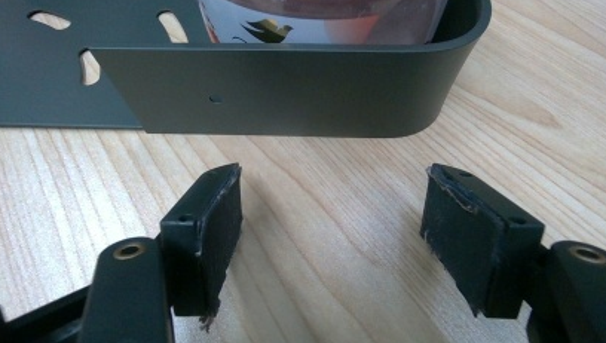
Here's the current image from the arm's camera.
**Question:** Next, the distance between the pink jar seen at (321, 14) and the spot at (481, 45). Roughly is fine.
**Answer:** 4 in or so.

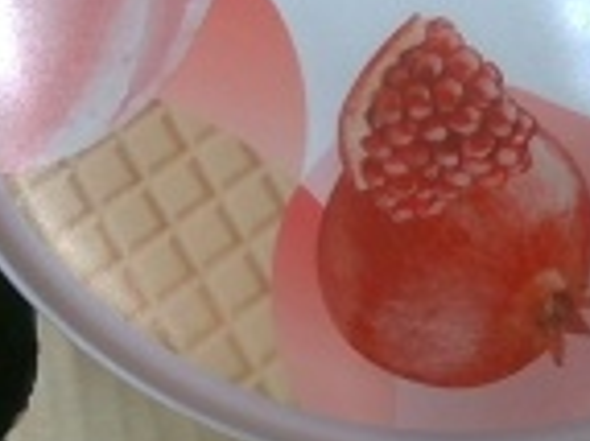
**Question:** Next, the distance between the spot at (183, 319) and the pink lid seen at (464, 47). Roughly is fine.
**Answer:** 1 in or so.

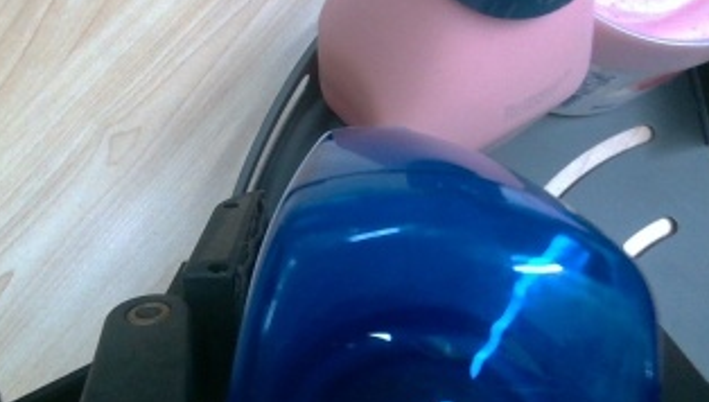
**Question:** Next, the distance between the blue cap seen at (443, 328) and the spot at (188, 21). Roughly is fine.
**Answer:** 8 in or so.

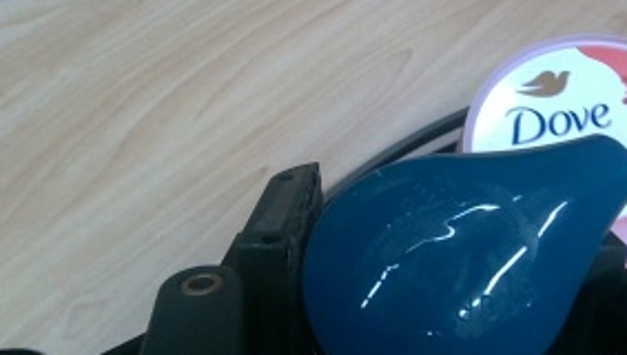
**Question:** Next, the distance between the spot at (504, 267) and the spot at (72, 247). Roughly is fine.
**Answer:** 8 in or so.

